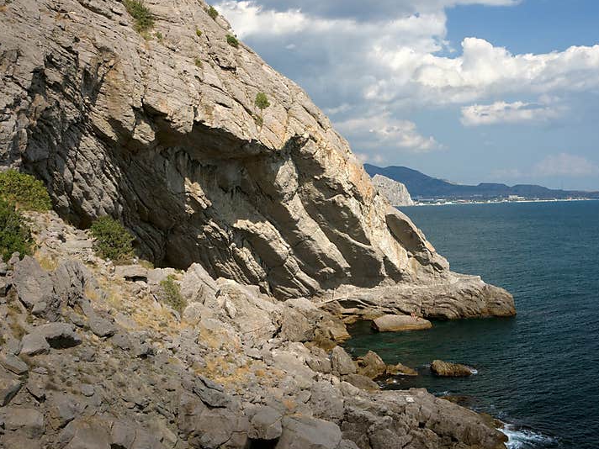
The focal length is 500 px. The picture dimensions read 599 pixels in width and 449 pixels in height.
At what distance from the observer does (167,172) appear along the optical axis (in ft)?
128

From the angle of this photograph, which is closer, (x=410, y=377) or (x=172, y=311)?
(x=172, y=311)

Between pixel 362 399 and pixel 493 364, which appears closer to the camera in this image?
pixel 362 399

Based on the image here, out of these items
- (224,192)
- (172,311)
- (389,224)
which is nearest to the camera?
(172,311)

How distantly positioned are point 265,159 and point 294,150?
3.77 m

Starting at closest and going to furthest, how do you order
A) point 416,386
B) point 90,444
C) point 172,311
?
point 90,444, point 172,311, point 416,386

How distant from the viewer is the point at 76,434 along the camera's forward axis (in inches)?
581

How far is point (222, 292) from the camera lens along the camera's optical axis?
36.7m

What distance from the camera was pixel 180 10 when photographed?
142ft

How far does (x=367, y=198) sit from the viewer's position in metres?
52.1

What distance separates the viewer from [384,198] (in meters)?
58.7

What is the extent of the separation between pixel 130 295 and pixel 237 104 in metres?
21.9

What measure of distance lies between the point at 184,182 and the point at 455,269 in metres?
51.6

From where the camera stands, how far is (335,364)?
3579cm

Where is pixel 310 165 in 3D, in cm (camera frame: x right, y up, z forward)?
(110, 563, 4768)

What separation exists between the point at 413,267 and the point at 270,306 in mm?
21349

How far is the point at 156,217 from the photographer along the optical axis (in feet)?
137

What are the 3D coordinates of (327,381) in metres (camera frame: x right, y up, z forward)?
(1.68, -9.31, 29.48)

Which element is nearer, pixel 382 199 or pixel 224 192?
pixel 224 192

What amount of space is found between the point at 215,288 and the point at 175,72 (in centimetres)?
1659

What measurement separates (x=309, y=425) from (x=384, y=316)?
32.2 m

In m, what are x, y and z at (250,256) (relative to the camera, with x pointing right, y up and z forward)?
(-4.64, -3.00, 47.65)

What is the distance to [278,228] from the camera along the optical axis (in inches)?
1913
